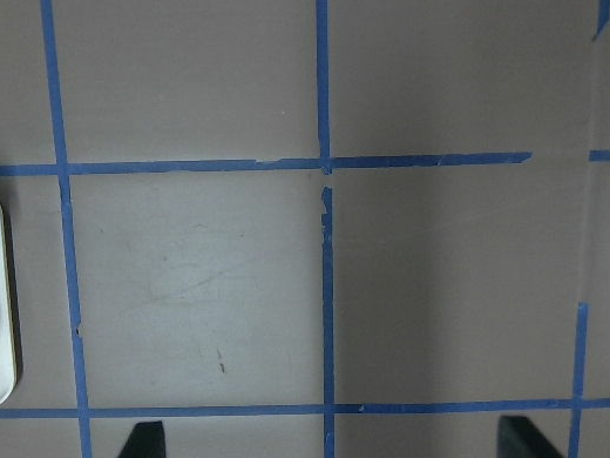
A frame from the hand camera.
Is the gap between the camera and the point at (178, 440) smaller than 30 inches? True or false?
true
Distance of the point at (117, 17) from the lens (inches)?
approximately 18.5 inches
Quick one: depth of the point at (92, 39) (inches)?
approximately 18.6 inches
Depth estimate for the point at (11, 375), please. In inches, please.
approximately 20.1 inches
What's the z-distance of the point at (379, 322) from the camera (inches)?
approximately 20.5 inches
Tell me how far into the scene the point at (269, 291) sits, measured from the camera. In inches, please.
approximately 20.2 inches
